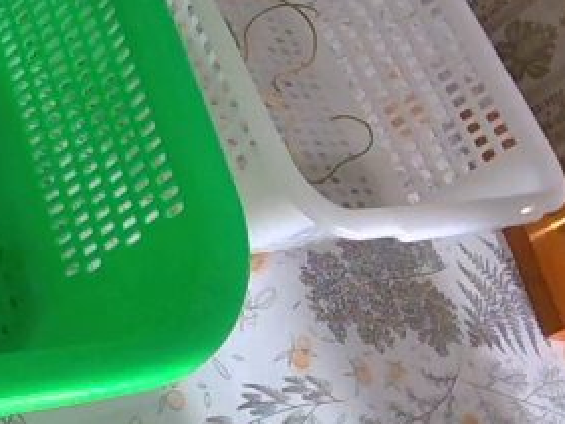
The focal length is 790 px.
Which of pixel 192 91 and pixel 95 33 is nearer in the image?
pixel 192 91

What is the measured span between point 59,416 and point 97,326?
0.04 meters

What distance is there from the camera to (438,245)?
0.58m

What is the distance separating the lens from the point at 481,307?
22.59 inches

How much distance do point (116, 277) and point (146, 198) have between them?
0.111 ft

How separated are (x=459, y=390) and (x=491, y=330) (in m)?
0.08

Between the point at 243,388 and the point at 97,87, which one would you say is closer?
the point at 97,87

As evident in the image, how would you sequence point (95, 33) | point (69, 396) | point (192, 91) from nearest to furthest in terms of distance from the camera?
point (69, 396) → point (192, 91) → point (95, 33)

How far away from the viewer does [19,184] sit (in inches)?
13.46

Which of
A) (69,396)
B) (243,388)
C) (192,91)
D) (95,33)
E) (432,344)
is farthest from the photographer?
(432,344)

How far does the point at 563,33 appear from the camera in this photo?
82.9 centimetres

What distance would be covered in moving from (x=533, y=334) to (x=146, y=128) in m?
0.40

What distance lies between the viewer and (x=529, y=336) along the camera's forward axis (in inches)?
23.52

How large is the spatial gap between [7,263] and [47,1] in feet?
0.40

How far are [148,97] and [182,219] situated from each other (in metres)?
0.05

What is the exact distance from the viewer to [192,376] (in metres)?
0.37

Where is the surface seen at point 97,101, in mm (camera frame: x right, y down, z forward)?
(-79, -47, 329)

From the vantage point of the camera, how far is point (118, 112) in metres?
0.32

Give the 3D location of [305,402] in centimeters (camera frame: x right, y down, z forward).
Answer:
(1.1, 9.8, 40.9)

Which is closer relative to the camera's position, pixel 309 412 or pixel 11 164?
pixel 11 164

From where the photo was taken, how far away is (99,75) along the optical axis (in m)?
0.33

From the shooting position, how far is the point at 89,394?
0.22 m

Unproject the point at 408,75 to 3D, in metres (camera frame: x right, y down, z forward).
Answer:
(0.085, -0.094, 0.555)
